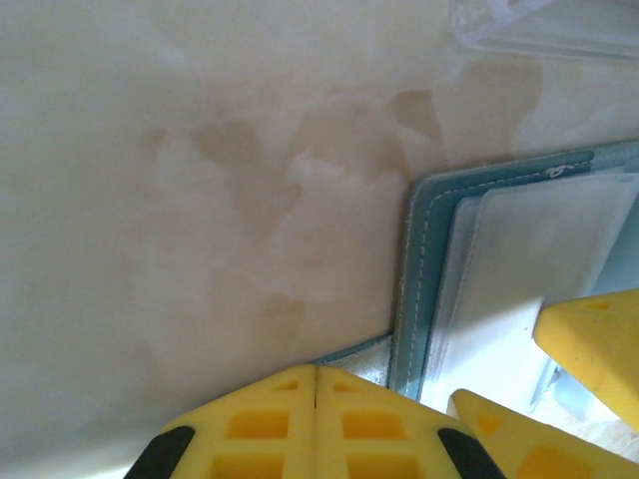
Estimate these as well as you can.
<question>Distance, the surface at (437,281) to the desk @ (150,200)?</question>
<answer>Around 7 cm, point to point.</answer>
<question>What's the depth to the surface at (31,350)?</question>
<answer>Estimated at 6 cm.</answer>
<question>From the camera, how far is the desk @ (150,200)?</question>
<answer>Depth: 6 cm.</answer>
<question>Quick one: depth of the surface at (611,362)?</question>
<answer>I'd say 10 cm.</answer>
